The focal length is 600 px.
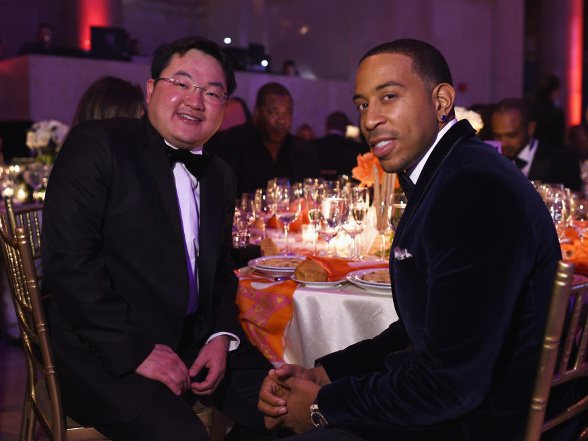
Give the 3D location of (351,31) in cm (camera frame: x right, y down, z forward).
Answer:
(133, -435, 1379)

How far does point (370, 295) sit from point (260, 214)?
1.16 m

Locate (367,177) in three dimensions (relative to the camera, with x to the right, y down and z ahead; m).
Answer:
(0.36, -0.21, 2.95)

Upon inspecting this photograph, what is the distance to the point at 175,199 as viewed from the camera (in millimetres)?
1943

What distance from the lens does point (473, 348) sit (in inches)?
45.3

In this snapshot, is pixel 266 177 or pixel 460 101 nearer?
pixel 266 177

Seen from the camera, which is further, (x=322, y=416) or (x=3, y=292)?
(x=3, y=292)

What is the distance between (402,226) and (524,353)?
0.38 metres

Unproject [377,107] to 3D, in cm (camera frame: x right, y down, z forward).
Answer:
(20, -27, 141)

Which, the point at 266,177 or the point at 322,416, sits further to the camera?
the point at 266,177

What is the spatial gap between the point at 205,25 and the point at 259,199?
45.6ft

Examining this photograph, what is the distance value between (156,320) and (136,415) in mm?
293

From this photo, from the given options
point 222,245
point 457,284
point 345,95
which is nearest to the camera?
point 457,284

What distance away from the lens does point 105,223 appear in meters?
1.87

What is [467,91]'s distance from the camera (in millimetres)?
13282

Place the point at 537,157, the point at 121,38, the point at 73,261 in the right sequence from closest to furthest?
1. the point at 73,261
2. the point at 537,157
3. the point at 121,38

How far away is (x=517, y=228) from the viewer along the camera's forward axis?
1155mm

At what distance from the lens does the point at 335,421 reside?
4.49 feet

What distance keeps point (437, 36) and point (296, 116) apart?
13.0 feet

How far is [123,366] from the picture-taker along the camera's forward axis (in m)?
1.74

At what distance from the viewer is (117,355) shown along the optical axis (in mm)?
1746

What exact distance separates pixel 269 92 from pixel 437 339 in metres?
3.88

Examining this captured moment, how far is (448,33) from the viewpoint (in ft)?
42.3
